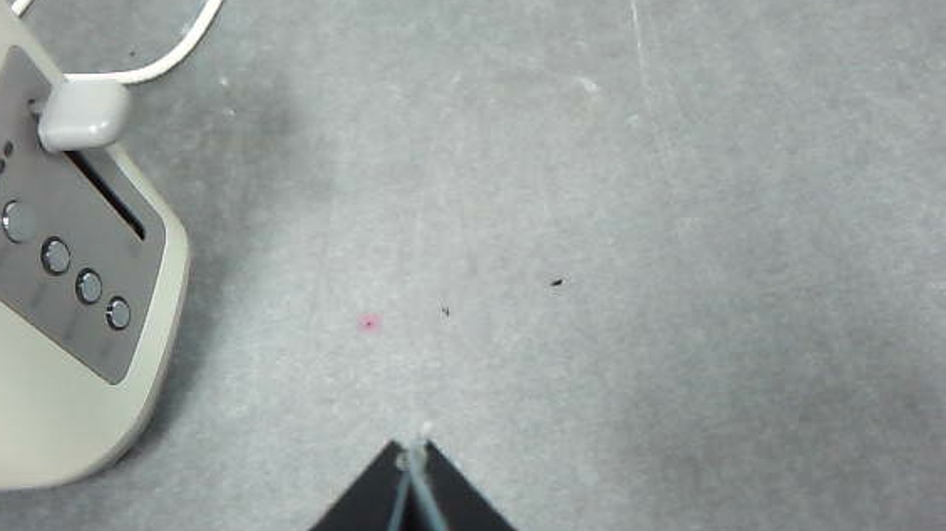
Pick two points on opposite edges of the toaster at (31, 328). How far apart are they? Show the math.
Physical size ≈ 17.5 cm
Edge pixels: (31, 36), (31, 486)
Apparent size = 486 − 36 = 450 px
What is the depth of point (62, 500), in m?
0.338
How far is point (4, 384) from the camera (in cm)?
26.0
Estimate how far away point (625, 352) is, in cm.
31.9
